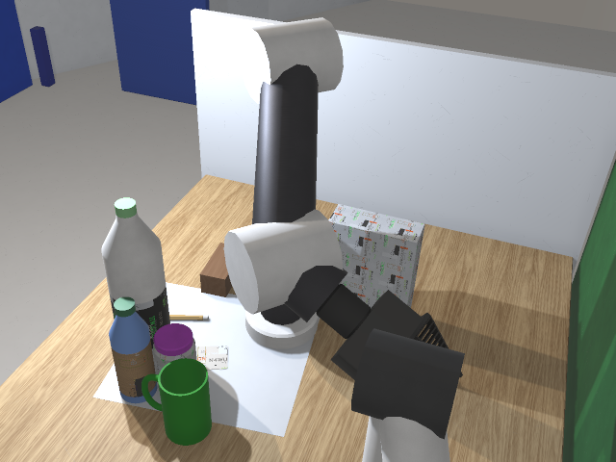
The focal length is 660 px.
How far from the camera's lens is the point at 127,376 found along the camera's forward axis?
1013 mm

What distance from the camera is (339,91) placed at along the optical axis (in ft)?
4.537

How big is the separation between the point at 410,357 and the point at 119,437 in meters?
0.617

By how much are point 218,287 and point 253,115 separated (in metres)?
0.439

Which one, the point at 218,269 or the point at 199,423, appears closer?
the point at 199,423

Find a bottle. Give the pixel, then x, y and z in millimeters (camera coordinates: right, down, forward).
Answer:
(136,267), at (-253, 53, 970)

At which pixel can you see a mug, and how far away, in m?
[183,409], 0.941 m

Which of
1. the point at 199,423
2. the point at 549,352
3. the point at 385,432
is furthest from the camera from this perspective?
the point at 549,352

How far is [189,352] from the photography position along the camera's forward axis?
3.271 ft

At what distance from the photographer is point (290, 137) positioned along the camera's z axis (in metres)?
0.812

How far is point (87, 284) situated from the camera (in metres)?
2.329

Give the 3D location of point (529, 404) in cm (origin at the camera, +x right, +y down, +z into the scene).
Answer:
(36.2, 28.3, 107.6)

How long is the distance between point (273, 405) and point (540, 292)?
0.596m

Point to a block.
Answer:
(216, 274)

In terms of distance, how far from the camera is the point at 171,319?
1.201m

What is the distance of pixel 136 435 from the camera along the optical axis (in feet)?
3.283

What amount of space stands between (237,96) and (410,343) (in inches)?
40.26

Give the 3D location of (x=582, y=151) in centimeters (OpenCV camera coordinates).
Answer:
(53.1, -15.3, 127.5)

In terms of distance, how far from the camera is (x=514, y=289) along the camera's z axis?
1313mm

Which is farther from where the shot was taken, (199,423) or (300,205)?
(199,423)
